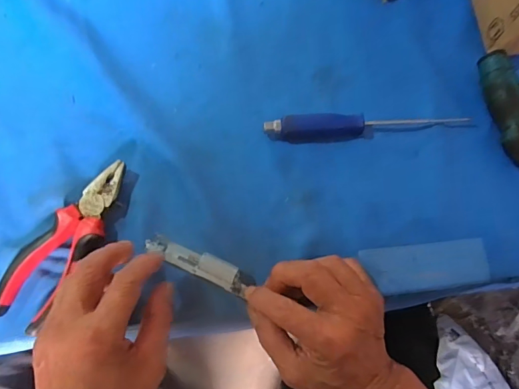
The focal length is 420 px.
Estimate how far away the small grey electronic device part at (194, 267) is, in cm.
35.8
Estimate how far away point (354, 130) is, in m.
0.381
